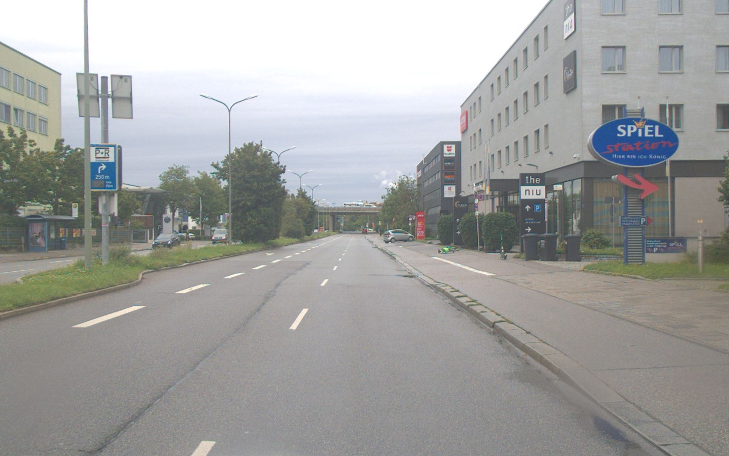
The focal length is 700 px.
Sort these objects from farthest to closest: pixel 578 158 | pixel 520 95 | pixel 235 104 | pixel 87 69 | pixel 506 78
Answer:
pixel 506 78 > pixel 520 95 > pixel 235 104 > pixel 578 158 > pixel 87 69

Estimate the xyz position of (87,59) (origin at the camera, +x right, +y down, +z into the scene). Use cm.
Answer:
(-764, -443, 1916)

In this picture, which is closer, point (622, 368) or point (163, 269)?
point (622, 368)

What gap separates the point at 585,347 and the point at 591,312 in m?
3.19

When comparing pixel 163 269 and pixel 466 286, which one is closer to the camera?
pixel 466 286

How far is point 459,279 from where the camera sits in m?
21.0

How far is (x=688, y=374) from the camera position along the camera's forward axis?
700cm

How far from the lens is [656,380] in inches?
270

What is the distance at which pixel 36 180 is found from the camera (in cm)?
5164

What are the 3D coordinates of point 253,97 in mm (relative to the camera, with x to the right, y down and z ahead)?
(-7765, -8700, 48827)

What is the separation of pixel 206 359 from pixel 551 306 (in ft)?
22.8

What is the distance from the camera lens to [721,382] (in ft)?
21.9

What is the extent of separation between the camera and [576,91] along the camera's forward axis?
40355mm

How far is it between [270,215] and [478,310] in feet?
147

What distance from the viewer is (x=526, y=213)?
31583 mm

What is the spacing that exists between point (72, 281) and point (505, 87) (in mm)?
49077

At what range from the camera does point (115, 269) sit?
1921 cm

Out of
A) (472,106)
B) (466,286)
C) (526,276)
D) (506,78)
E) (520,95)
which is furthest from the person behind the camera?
(472,106)

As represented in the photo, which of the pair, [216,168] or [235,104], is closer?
[235,104]

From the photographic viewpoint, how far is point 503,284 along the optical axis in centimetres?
1788

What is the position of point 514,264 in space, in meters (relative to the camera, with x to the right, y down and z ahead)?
(5.68, 1.33, 26.46)

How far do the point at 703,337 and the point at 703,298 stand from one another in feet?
13.9

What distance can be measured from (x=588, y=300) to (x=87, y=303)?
1008cm
